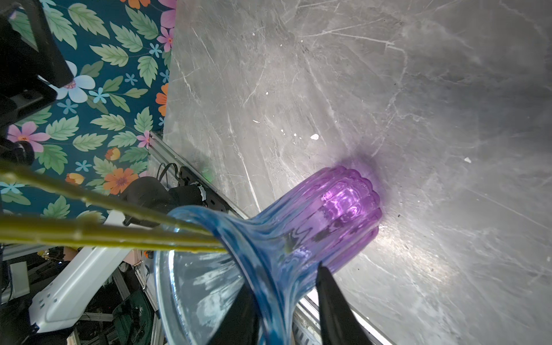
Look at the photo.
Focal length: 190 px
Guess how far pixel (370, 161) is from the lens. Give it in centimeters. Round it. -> about 25cm
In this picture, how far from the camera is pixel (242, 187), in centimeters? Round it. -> about 40cm
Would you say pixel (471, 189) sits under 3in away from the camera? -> nope
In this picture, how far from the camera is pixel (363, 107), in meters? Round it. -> about 0.25m
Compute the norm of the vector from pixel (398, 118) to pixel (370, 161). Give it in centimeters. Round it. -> about 6cm
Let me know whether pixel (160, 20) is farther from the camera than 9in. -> yep
